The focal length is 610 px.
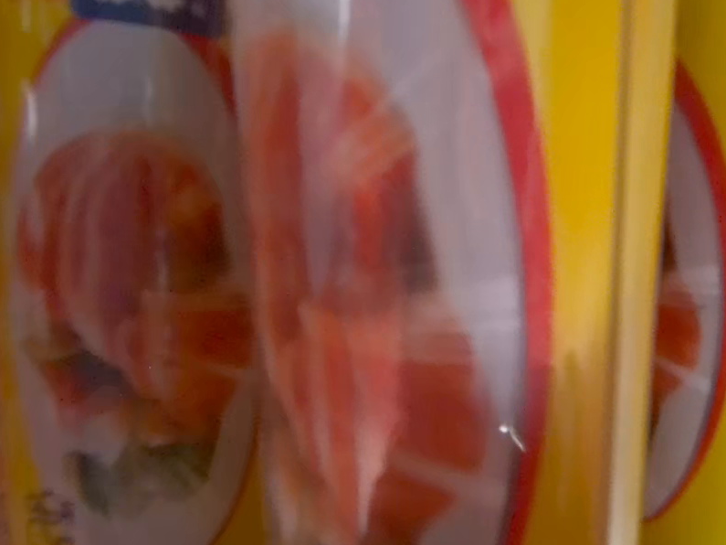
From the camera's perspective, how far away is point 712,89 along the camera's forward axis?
76 millimetres

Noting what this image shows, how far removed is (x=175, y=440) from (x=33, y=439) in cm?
1.8

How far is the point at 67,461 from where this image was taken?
0.274 feet

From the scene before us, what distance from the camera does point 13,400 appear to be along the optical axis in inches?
3.37

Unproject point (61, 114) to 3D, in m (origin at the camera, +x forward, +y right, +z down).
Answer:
(0.078, -0.034, -0.017)

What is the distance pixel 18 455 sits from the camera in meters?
0.087

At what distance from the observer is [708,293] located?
0.259 ft

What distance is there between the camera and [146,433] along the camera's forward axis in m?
0.083

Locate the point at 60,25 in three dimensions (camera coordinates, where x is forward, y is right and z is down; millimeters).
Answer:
(76, -34, -26)

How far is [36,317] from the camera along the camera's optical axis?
3.21 inches

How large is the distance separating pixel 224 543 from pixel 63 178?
1.93 inches

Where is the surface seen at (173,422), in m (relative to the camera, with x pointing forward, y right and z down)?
(0.083, -0.024, 0.018)

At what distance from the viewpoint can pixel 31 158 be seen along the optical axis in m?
0.079

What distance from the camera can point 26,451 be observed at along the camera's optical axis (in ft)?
0.281

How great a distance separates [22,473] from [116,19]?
0.055 meters

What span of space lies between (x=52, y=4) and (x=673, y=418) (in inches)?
3.66

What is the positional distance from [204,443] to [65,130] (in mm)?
40

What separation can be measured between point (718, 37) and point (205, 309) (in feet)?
0.244
